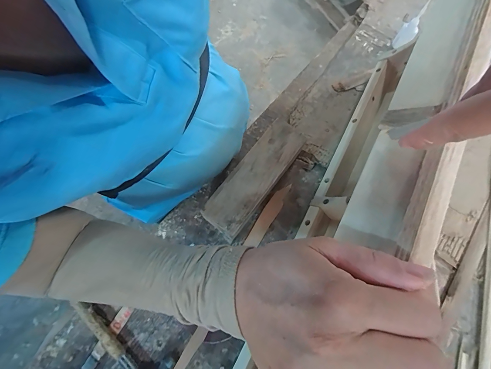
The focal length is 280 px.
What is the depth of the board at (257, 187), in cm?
43.9
